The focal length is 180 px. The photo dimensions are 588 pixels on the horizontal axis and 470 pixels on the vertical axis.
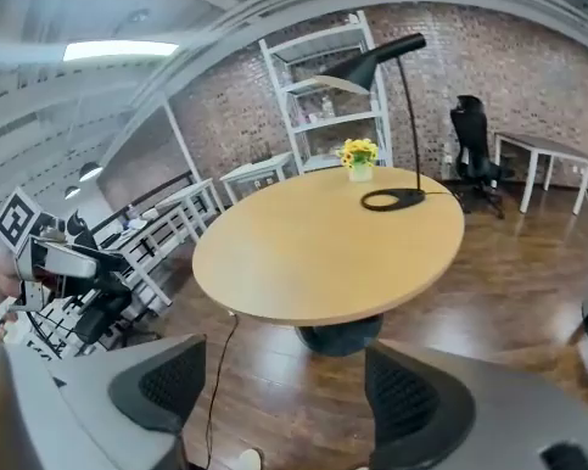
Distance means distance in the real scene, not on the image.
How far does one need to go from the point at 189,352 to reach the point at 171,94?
14.509 ft

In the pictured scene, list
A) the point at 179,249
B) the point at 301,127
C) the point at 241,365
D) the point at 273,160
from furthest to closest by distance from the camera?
the point at 179,249 → the point at 273,160 → the point at 301,127 → the point at 241,365

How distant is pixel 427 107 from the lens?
189.5 cm

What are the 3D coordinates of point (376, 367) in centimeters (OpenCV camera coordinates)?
(3.9, 6.0, 6.9)

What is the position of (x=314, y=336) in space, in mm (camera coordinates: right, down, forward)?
(132, 630, 1039)

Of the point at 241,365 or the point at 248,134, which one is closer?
the point at 241,365

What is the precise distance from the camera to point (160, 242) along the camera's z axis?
2940 mm

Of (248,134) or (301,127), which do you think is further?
(248,134)

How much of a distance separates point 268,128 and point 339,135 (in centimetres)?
110.7

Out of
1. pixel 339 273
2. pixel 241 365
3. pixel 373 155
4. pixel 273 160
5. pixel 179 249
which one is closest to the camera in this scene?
pixel 339 273

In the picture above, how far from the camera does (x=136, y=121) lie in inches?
117.25

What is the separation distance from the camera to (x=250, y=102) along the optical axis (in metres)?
2.540

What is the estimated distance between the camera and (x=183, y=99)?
2.701 meters

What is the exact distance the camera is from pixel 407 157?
236.2 cm

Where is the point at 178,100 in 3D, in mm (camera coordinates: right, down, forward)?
(-2167, -2612, 2732)

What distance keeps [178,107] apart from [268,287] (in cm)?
414.7

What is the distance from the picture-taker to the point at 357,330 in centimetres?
100.3

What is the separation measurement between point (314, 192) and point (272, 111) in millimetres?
2436

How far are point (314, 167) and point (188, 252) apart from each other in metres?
2.286

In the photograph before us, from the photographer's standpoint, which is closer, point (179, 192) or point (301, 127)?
point (301, 127)

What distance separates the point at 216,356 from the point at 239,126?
3.217m

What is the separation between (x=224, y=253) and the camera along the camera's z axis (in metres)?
0.602

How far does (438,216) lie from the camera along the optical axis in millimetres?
456
